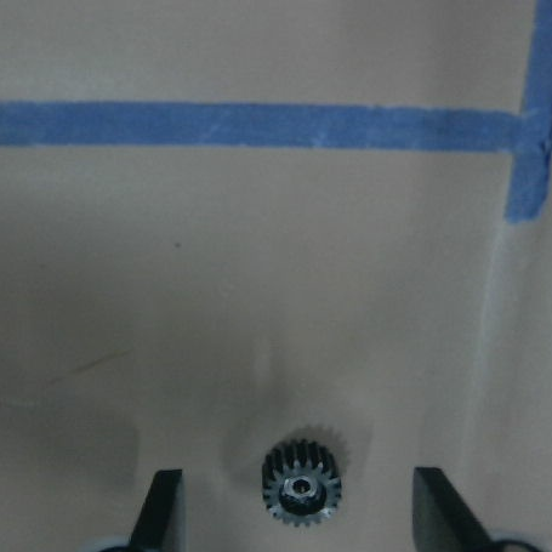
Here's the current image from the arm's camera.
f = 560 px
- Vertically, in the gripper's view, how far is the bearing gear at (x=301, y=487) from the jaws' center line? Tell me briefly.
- Around 0.2 cm up, I think.
